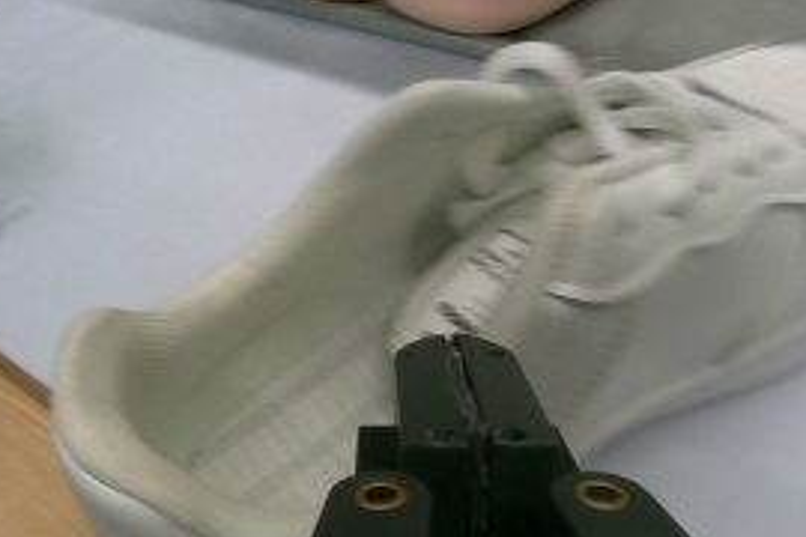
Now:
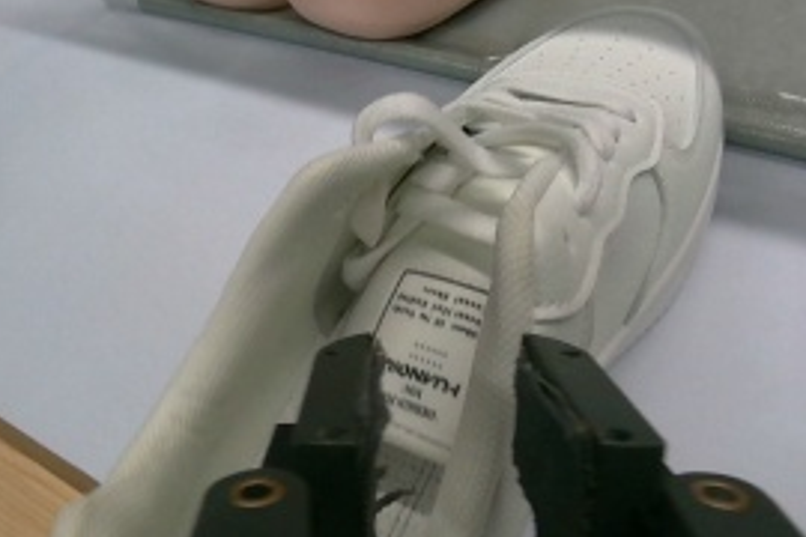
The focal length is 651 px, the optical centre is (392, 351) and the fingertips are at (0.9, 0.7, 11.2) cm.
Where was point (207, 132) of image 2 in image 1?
[292, 123]
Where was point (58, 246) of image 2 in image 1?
[137, 231]
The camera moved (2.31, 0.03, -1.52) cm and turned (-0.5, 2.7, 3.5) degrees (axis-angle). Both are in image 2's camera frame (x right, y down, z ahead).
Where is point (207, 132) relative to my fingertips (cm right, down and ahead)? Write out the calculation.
Match in image 1: (292, 123)
Lens distortion: small
Corrected for the turn = (292, 123) rotated by (0.5, -2.7, -3.5) degrees = (246, 122)
Disparity in x = 246 - 207 = 39 px
Pixels from centre = 246 - 392 = -146 px
Depth = (focal length * move right - pixels from centre * move ahead) / disparity = (651 * 2.31 - (-146) * (-1.52)) / 39 = (1503.81 - 221.92) / 39 = 1281.89 / 39 = 32.9 cm
Right of the camera = (x - centre x) * depth / focal length = (207 - 392) * 32.9 / 651 = -9.3 cm
Down from the camera = (y - centre y) * depth / focal length = (132 - 351) * 32.9 / 651 = -11.1 cm
Offset = (right, down, depth) - fingertips = (-9.3, -11.1, 32.9) - (0.9, 0.7, 11.2) = (-10.2, -11.8, 21.7) cm
Between the fingers? no
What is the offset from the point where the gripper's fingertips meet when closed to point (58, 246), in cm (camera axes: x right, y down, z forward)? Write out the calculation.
Match in image 1: (137, 231)
Lens distortion: small
Corrected for the turn = (137, 231) rotated by (0.5, -2.7, -3.5) degrees = (93, 240)
Disparity in x = 93 - 58 = 35 px
Pixels from centre = 93 - 392 = -299 px
Depth = (focal length * move right - pixels from centre * move ahead) / disparity = (651 * 2.31 - (-299) * (-1.52)) / 35 = (1503.81 - 454.48) / 35 = 1049.33 / 35 = 30.0 cm
Right of the camera = (x - centre x) * depth / focal length = (58 - 392) * 30.0 / 651 = -15.4 cm
Down from the camera = (y - centre y) * depth / focal length = (246 - 351) * 30.0 / 651 = -4.8 cm
Offset = (right, down, depth) - fingertips = (-15.4, -4.8, 30.0) - (0.9, 0.7, 11.2) = (-16.3, -5.5, 18.8) cm
Between the fingers? no
